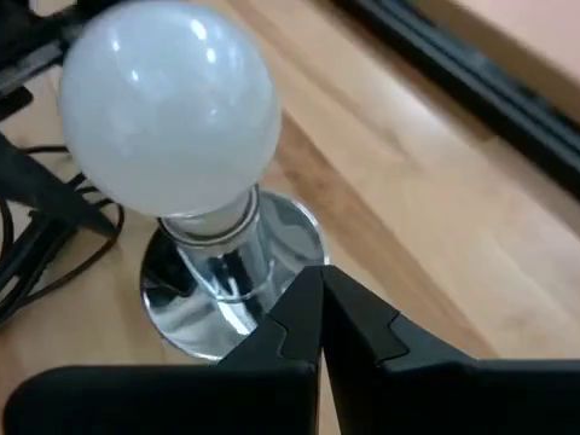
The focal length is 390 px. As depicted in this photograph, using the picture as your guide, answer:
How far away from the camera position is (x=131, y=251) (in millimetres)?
231

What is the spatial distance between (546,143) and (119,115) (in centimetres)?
24.0

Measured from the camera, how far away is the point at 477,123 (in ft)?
0.873

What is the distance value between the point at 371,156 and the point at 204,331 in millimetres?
149

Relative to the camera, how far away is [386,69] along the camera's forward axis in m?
0.300

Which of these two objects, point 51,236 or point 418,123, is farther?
point 418,123

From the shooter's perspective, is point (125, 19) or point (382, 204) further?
point (382, 204)

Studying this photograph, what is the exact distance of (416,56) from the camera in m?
0.291

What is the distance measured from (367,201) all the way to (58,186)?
16.3cm

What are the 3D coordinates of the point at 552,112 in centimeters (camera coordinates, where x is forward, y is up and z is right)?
(28.2, 7.6, 19.1)

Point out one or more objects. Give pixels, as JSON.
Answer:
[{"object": "socket", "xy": [225, 272]}]

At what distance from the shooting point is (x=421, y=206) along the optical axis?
23.5 centimetres

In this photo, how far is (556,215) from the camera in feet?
0.743

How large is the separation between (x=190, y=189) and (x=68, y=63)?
43 mm

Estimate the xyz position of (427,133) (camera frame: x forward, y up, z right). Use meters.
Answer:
(0.264, 0.056, 0.092)

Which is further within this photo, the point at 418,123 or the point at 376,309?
the point at 418,123

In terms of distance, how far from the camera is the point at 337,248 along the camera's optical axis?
22.4 centimetres

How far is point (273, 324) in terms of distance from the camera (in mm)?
72
